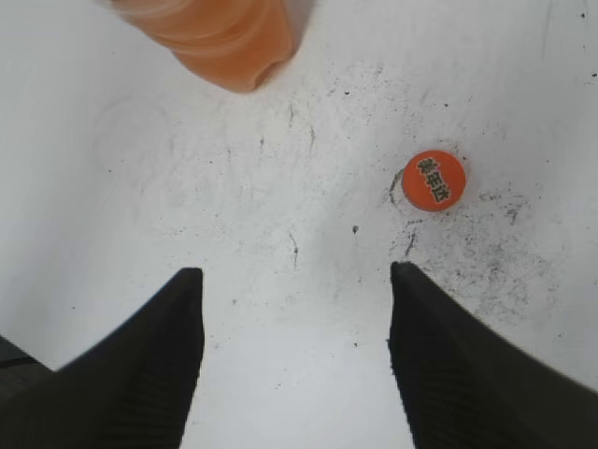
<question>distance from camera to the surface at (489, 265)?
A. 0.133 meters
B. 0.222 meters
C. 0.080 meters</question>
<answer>B</answer>
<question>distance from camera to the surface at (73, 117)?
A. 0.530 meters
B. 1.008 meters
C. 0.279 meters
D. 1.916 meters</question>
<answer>C</answer>
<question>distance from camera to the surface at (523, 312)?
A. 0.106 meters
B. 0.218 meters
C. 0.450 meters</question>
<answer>B</answer>
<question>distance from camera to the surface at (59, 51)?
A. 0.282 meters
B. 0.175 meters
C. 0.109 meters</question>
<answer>A</answer>
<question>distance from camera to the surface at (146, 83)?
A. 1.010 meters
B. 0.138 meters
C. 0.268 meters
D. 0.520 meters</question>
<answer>C</answer>
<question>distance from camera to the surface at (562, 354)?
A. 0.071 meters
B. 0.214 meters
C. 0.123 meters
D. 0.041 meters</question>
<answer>B</answer>
